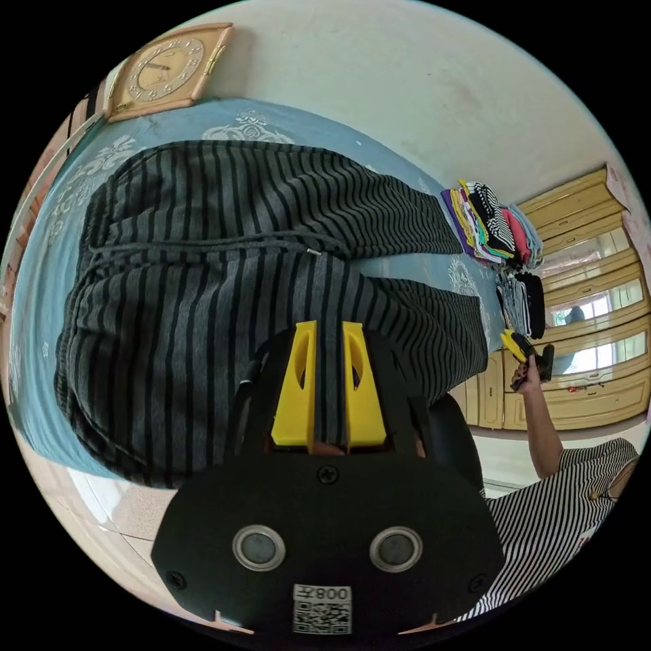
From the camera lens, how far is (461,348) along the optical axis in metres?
0.571

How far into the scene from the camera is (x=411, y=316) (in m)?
0.438

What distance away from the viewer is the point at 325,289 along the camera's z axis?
31.6 cm

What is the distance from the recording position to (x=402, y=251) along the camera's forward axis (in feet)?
1.622

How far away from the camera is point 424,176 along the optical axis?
0.822 metres

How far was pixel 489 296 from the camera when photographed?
935 millimetres

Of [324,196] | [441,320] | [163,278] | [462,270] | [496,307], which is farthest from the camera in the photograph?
[496,307]

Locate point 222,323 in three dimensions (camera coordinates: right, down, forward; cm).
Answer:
(-14.8, -1.1, 24.7)

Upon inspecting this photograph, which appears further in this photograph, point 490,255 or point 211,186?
point 490,255

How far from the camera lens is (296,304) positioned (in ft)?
0.992

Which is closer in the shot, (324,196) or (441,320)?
(324,196)

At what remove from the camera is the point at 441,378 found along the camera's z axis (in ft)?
1.547

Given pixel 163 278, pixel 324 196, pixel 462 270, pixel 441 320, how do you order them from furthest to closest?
1. pixel 462 270
2. pixel 441 320
3. pixel 324 196
4. pixel 163 278

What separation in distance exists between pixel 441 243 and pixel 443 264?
0.091 m

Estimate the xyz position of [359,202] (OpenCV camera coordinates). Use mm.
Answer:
(87, -348, 445)

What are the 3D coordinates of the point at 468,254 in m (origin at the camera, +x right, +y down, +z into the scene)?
(0.810, -0.433, 0.856)

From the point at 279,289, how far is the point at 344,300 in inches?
4.43

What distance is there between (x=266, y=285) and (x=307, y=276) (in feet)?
0.224

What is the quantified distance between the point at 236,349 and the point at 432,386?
0.467 metres

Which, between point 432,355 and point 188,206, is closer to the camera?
point 188,206

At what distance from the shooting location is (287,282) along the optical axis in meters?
0.298

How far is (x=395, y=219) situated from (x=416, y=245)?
109 mm

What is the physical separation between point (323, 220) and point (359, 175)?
23.8 centimetres
